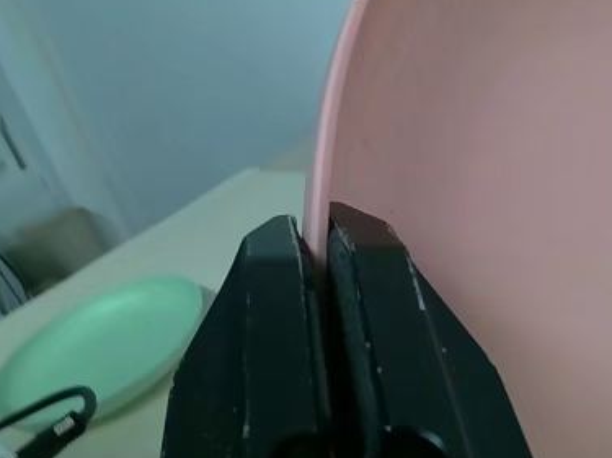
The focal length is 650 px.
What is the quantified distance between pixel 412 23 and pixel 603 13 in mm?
55

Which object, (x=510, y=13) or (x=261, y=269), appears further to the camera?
(x=510, y=13)

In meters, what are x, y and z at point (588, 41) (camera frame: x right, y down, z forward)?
(0.060, -0.040, 0.140)

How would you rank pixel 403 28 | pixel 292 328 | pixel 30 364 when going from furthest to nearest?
pixel 30 364
pixel 403 28
pixel 292 328

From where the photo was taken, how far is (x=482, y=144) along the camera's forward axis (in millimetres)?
126

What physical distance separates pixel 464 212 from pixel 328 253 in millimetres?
46

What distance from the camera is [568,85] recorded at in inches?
5.37

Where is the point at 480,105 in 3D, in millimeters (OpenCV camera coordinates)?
(34, -24, 127)

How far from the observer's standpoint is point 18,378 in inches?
22.21

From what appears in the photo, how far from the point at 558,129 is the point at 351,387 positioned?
8.7 cm

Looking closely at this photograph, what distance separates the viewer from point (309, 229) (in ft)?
0.283

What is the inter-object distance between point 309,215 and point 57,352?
58.1 cm

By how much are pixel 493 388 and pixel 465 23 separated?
0.079m

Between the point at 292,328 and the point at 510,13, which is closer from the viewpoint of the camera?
the point at 292,328

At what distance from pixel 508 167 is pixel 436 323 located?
0.218ft

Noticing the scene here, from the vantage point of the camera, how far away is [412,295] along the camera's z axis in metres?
0.072

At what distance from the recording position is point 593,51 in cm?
14.1

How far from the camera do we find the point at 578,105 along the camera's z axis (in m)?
0.137

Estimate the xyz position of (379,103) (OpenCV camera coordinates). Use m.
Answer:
(0.012, -0.022, 0.111)

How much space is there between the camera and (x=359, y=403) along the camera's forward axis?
67 mm

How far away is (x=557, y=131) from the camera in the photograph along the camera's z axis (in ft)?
0.437

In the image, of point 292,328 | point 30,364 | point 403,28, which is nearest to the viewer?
point 292,328

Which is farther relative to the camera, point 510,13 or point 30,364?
point 30,364
